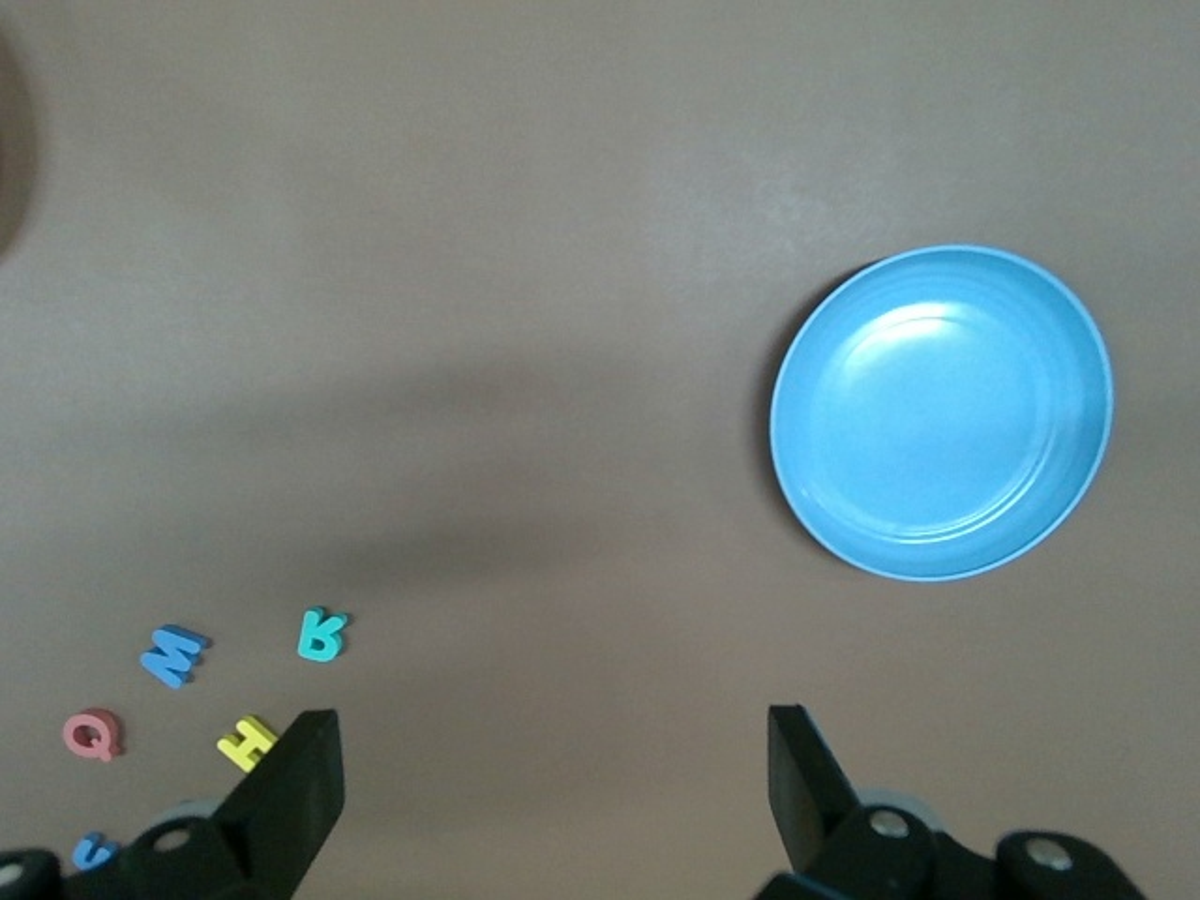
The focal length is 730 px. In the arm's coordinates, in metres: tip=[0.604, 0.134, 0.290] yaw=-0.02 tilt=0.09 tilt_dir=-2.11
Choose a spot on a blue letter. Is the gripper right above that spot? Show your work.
Blue letter: at (173, 657)
Spot straight below the gripper: (602, 459)
Offset right in the picture ≈ -0.286 m
Offset up in the picture ≈ -0.132 m
Picture right, in the arm's axes = (cos(yaw), sin(yaw)) = (cos(-0.02), sin(-0.02)) = (1.000, -0.020)
Picture up, in the arm's axes = (-sin(yaw), cos(yaw)) = (0.020, 1.000)
Move = offset right * picture right + offset up * picture up = -0.286 * (1.000, -0.020) + (-0.132) * (0.020, 1.000) = (-0.289, -0.126) m
Target = tip + move = (0.604, 0.134) + (-0.289, -0.126) = (0.315, 0.008) m
Length of the move = sqrt((-0.289)^2 + (-0.126)^2) = 0.315 m
Lined up (within 0.02 m)? 0.315 >= 0.02, so no
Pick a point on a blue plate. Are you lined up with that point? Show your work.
Blue plate: at (944, 402)
Spot straight below the gripper: (602, 459)
Offset right in the picture ≈ 0.206 m
Offset up in the picture ≈ 0.036 m
Picture right, in the arm's axes = (cos(yaw), sin(yaw)) = (cos(-0.02), sin(-0.02)) = (1.000, -0.020)
Picture up, in the arm's axes = (-sin(yaw), cos(yaw)) = (0.020, 1.000)
Move = offset right * picture right + offset up * picture up = 0.206 * (1.000, -0.020) + 0.036 * (0.020, 1.000) = (0.207, 0.032) m
Target = tip + move = (0.604, 0.134) + (0.207, 0.032) = (0.811, 0.166) m
Length of the move = sqrt(0.207^2 + 0.032^2) = 0.209 m
Lined up (within 0.02 m)? 0.209 >= 0.02, so no
